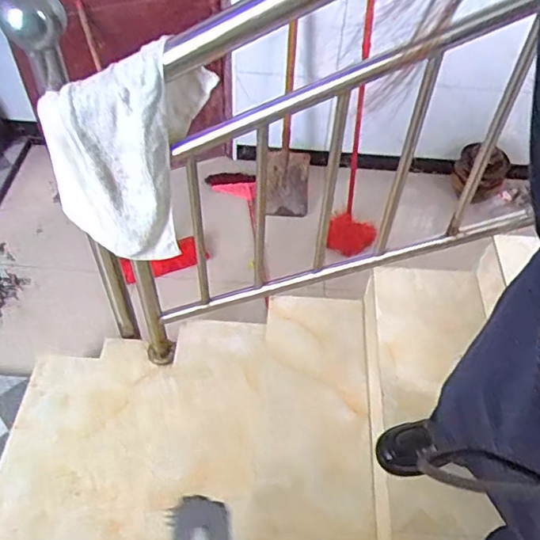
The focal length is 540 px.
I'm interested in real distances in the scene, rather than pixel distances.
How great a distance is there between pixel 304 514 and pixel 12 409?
117.8 cm

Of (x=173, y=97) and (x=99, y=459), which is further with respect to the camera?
(x=99, y=459)

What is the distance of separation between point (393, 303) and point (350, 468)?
1.244 feet

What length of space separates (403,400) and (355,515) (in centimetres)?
27.1

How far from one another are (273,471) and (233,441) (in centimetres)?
14.9

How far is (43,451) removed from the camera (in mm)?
1549

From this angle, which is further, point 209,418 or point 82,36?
point 82,36

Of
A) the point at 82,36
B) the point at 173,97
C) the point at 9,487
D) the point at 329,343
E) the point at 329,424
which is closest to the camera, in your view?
the point at 173,97

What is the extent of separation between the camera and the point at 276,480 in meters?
1.159

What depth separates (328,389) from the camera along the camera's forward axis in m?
1.284

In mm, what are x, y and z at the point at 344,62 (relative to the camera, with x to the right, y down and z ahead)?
(295, -825, 2159)

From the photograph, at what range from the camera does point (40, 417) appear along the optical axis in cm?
161.1

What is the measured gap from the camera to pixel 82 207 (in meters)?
1.162

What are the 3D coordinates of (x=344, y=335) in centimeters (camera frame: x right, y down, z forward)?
(18.7, 16.5, 137.0)

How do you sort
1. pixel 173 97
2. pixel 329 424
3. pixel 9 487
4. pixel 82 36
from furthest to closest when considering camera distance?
pixel 82 36, pixel 9 487, pixel 329 424, pixel 173 97

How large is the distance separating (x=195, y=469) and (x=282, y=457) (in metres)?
0.221

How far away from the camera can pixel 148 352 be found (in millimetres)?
1627

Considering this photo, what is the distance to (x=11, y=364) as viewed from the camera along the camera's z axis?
208.0 centimetres

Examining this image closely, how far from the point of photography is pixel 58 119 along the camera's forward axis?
1.024 metres

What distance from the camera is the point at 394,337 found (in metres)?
1.198

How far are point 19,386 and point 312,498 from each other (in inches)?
47.43

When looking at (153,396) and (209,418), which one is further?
(153,396)

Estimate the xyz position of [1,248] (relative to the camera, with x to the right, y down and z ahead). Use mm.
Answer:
(-1150, -93, 2325)
